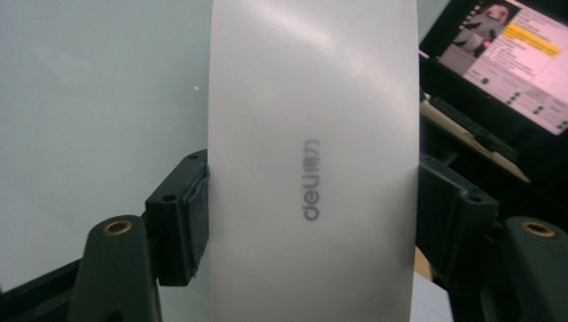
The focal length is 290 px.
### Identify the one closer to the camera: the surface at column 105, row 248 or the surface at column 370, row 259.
Closer: the surface at column 105, row 248

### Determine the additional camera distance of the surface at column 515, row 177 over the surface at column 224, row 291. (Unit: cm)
That's about 95.7 centimetres.

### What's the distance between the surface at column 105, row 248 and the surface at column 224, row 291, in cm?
Around 4.0 centimetres, point to point.

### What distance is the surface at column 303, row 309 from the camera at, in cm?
The depth is 8.7 centimetres.

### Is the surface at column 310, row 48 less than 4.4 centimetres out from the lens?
no

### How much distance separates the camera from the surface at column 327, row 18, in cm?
The surface at column 327, row 18 sits about 8.7 centimetres away.

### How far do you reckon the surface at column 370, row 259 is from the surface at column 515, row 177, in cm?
Best guess: 125.6 centimetres.

